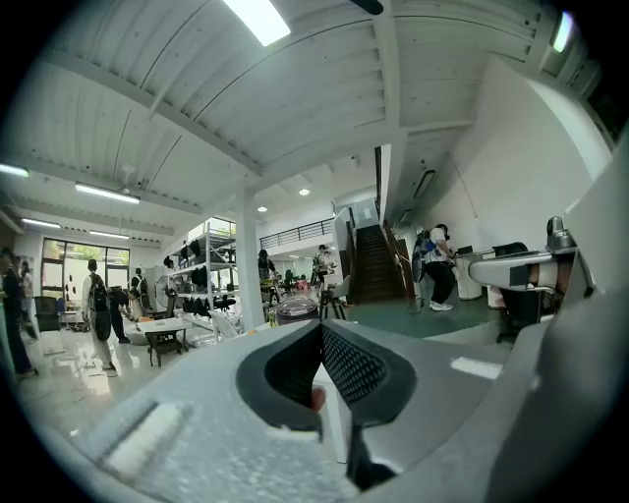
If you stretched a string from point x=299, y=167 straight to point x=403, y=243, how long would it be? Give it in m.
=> 2.508 m
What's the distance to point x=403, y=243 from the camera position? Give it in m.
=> 2.865 m
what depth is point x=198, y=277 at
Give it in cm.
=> 159.8 cm
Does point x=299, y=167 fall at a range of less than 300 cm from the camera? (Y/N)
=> Y
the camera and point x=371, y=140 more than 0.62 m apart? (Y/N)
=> Y
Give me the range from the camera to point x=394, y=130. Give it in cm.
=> 134.3 cm
